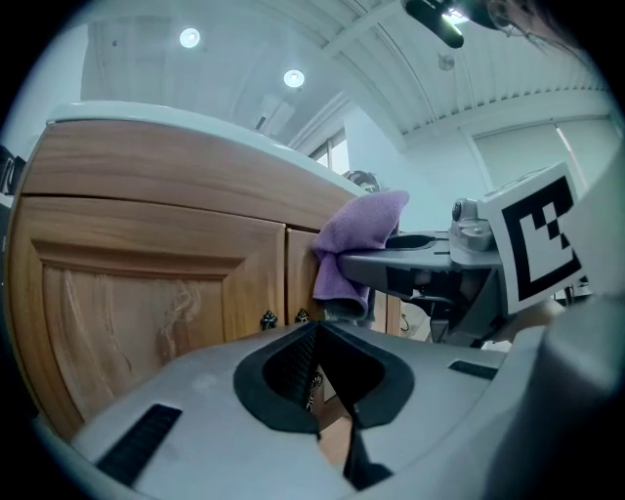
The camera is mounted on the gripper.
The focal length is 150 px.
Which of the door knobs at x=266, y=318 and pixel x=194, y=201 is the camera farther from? the door knobs at x=266, y=318
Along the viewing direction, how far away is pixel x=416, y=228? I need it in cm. roughly 192.2 cm
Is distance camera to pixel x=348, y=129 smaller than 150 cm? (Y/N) N
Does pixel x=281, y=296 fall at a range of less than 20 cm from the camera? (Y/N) Y
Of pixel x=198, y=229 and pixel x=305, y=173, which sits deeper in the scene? pixel x=305, y=173
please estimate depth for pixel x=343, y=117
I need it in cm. roughly 320.1 cm
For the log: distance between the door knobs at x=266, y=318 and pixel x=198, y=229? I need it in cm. roughly 8.7 cm
